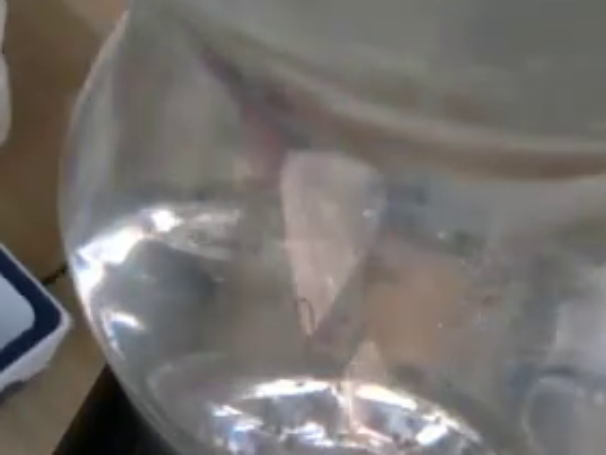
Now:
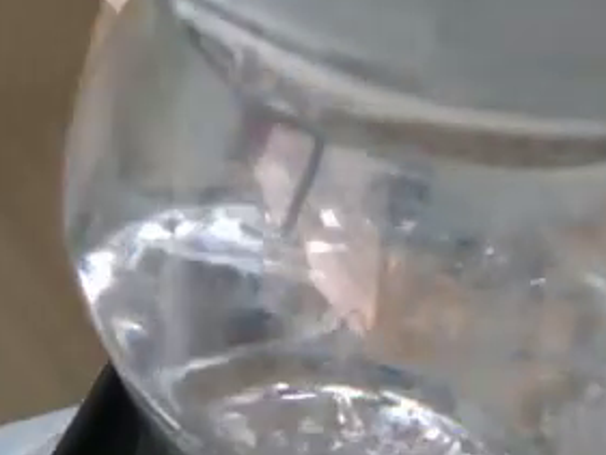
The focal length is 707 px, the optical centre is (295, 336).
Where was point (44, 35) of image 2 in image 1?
out of view
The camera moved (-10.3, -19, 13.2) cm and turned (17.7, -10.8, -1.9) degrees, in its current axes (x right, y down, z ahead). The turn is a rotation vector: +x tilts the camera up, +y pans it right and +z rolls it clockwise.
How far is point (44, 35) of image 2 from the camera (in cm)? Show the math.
In image 1: out of view, so can't triangulate
Estimated depth ≈ 65.2 cm
